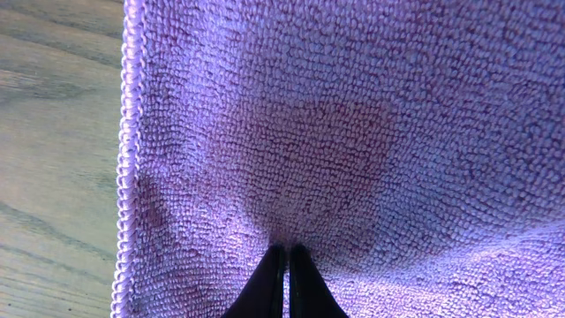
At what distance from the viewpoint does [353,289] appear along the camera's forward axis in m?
0.091

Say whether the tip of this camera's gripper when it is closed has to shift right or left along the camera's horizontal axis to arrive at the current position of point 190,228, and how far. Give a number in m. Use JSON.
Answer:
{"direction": "left", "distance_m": 0.027}

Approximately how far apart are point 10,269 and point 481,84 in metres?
0.183

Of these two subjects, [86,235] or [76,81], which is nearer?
[76,81]

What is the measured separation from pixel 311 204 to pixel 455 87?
0.146ft

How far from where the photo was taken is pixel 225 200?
81mm

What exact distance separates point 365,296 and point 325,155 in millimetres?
51

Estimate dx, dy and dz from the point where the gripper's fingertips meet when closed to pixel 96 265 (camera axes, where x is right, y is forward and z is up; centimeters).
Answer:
(-7.4, 1.7, -0.8)

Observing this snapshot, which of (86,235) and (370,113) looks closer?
(370,113)

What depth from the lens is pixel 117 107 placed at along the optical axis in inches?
3.08

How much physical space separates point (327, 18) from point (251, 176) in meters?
0.042

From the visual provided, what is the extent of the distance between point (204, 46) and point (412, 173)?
0.058 m

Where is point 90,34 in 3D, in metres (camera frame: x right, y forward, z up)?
(-0.048, 0.070, 0.031)

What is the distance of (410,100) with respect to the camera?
6.4 centimetres

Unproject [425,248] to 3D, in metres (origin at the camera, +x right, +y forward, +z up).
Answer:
(0.039, 0.078, -0.024)

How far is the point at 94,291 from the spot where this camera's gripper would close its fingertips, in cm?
8.8

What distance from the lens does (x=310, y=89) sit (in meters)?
0.066

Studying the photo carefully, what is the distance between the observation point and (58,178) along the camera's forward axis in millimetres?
94

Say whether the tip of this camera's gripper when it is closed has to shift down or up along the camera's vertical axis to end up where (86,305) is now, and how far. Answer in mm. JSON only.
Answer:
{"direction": "down", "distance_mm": 31}

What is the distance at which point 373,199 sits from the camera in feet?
0.249

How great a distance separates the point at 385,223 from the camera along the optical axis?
78mm

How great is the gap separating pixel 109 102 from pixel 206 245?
50 mm

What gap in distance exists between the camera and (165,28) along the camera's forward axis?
6.3cm

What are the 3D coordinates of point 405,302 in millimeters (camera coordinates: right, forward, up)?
(38, 90, -45)
